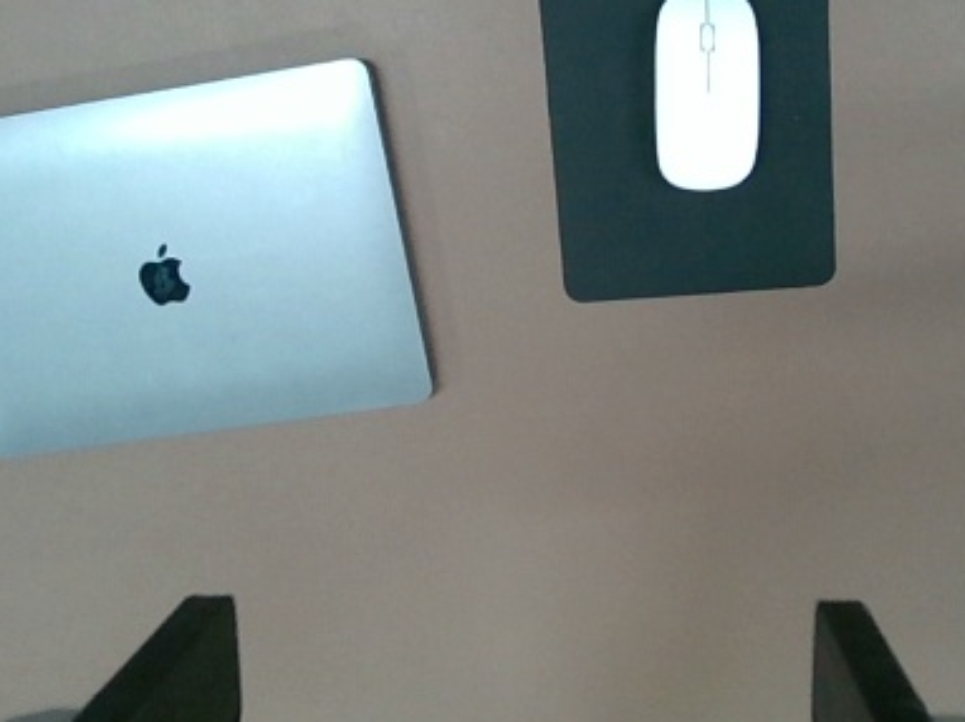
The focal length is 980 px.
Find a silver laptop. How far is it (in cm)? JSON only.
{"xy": [178, 258], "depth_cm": 59.8}
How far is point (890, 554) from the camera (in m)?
0.639
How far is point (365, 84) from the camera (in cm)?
56.8
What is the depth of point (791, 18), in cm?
56.2
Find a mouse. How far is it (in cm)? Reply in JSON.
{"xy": [706, 23], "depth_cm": 54.1}
